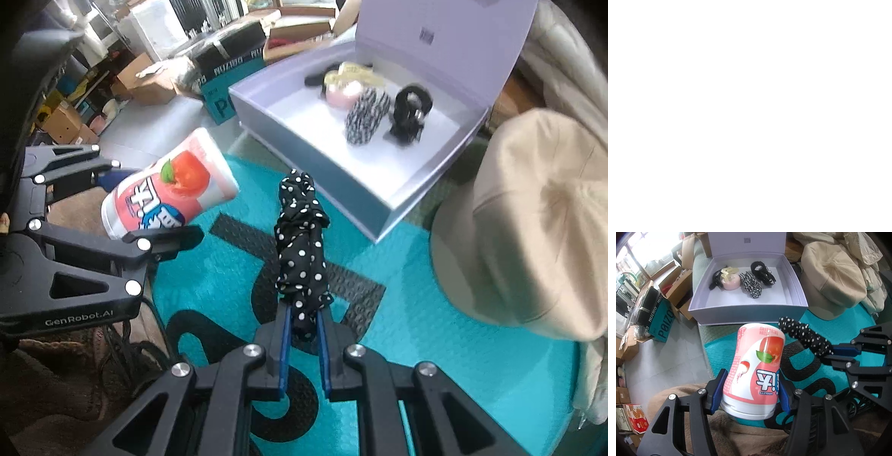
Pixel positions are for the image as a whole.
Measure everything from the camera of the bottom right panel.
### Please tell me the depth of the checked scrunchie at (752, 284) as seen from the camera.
About 219 mm.

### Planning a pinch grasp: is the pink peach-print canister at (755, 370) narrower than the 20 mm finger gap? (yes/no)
No.

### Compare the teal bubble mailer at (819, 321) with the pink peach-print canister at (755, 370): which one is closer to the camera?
The pink peach-print canister.

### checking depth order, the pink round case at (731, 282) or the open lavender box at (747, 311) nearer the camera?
The open lavender box.

